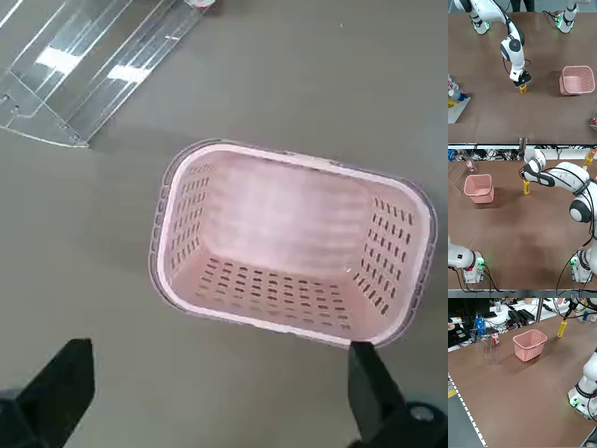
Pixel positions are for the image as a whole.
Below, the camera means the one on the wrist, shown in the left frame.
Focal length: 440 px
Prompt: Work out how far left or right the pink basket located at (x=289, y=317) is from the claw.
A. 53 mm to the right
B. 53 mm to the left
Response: A. 53 mm to the right

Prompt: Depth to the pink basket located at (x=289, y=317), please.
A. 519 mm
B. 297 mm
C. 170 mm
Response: A. 519 mm

